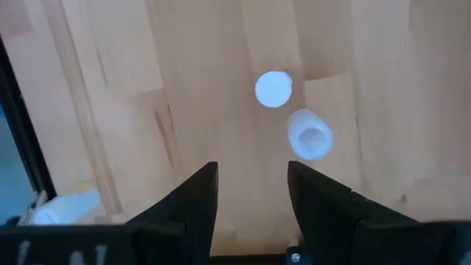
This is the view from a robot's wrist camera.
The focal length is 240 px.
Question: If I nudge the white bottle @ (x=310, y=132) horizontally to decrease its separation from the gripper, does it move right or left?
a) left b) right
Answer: a) left

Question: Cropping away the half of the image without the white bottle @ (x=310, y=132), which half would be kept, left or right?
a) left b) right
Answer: b) right

